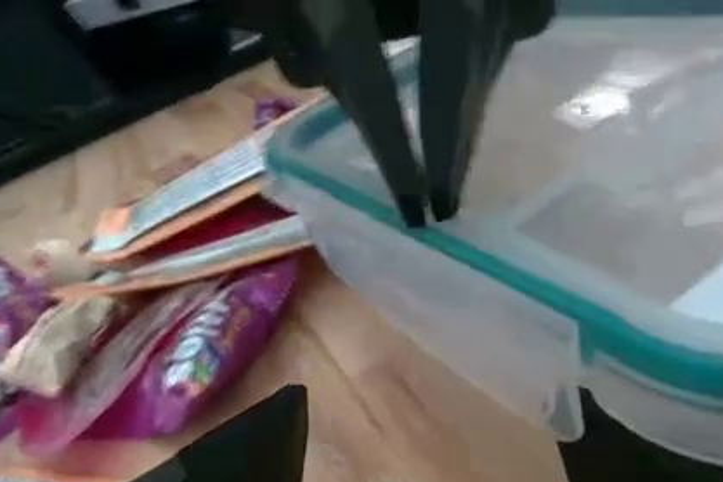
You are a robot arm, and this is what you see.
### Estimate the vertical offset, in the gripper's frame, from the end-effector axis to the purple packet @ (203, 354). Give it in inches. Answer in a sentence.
The up/down offset of the purple packet @ (203, 354) from the tool axis, in the gripper's own frame, is 0.9 inches down.

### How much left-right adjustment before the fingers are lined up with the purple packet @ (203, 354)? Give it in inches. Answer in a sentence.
The sideways correction needed to align the end effector with the purple packet @ (203, 354) is 2.8 inches to the left.

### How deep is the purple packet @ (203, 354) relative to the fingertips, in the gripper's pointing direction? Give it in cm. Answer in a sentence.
The forward distance from the fingertips along the gripper's axis to the purple packet @ (203, 354) is 7.7 centimetres.

